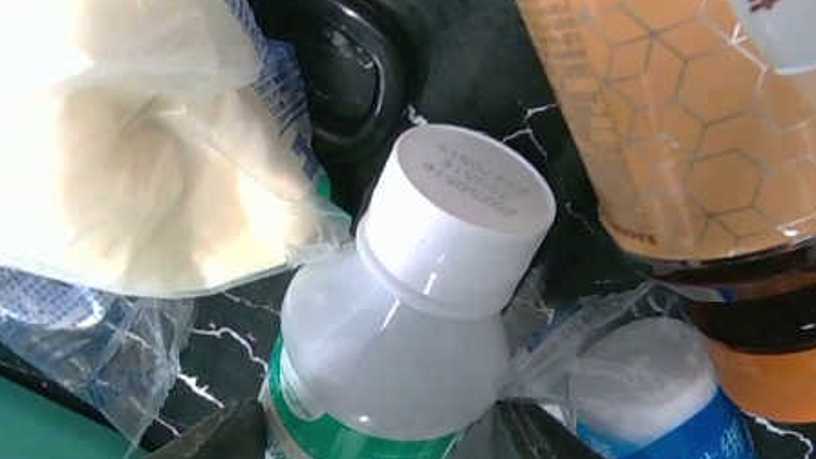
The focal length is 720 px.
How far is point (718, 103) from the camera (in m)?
0.08
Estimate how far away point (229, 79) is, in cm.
10.8
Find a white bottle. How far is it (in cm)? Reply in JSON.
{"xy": [392, 350], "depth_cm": 12.0}
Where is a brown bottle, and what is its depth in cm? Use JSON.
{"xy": [721, 30], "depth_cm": 7.6}
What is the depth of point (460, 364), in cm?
12.4
